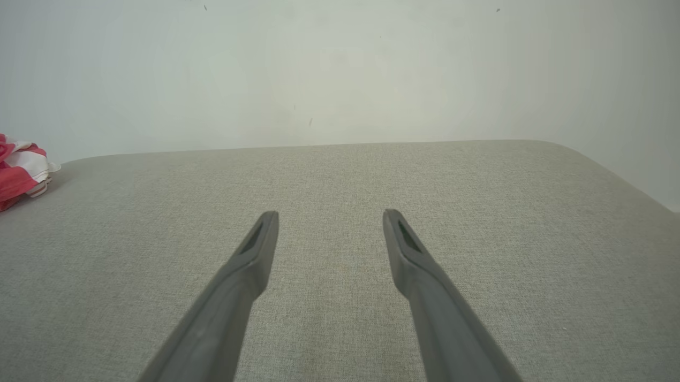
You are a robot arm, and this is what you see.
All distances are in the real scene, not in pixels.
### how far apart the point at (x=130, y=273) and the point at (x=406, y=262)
28.0 cm

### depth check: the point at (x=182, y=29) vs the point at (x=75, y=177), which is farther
the point at (x=182, y=29)

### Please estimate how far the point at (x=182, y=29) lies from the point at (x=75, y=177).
38.2 cm

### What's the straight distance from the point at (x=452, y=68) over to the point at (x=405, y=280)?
60.9 cm

